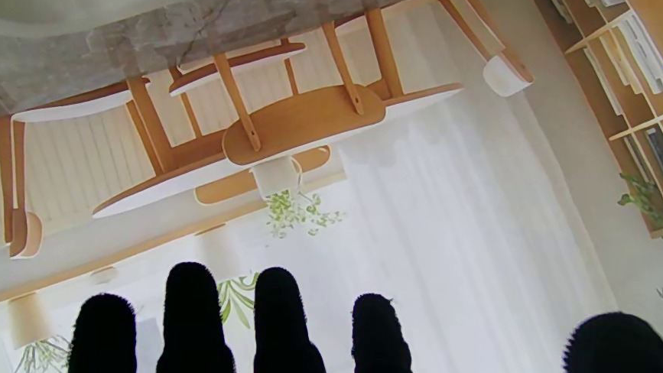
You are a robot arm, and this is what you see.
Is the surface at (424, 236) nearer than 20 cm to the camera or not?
no
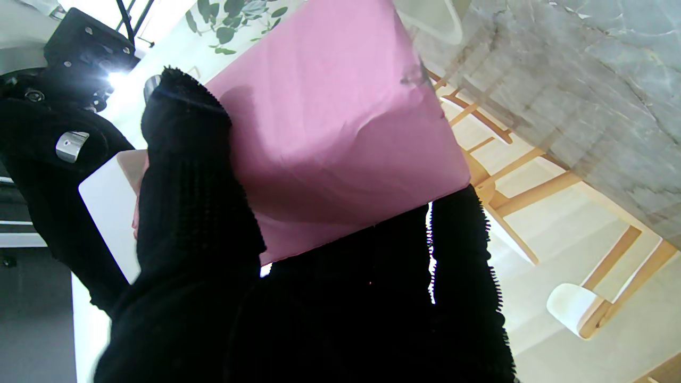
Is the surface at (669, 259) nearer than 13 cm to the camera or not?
no
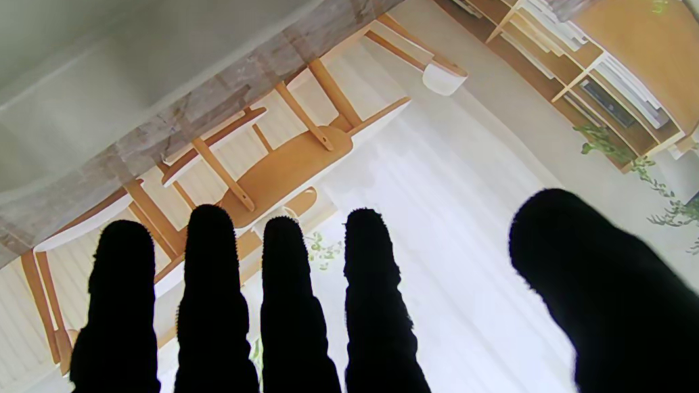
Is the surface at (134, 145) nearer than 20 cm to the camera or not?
no
